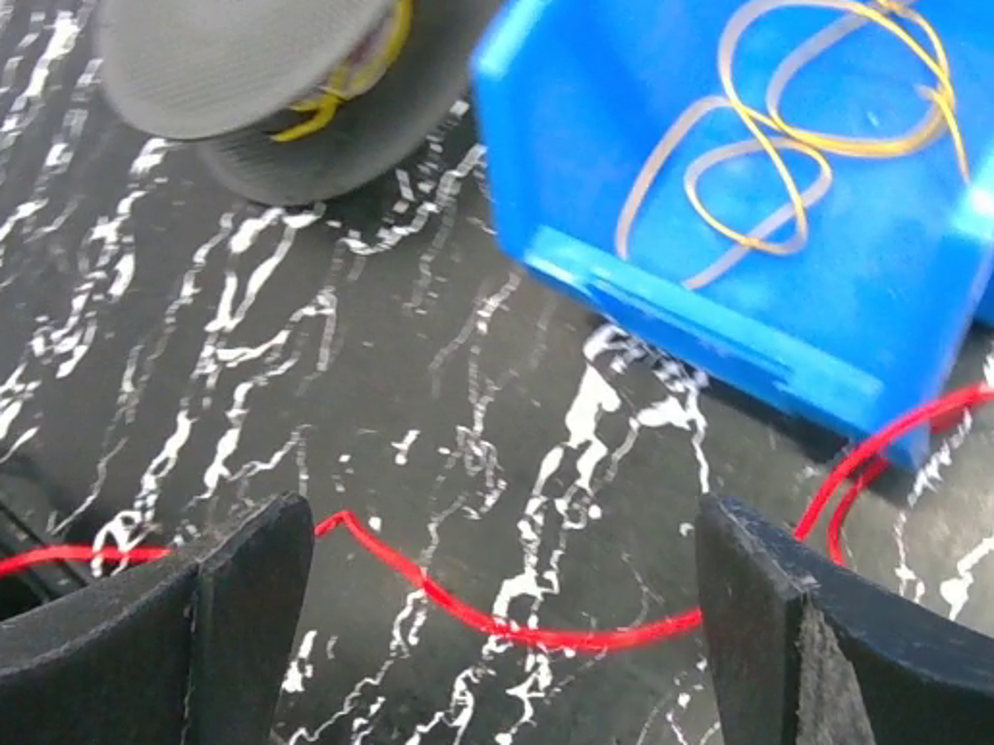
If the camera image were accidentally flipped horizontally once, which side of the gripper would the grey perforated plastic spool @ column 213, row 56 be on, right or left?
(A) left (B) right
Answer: B
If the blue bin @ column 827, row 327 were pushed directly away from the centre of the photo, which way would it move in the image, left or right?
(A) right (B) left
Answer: A
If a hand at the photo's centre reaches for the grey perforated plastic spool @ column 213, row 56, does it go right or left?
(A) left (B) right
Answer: A
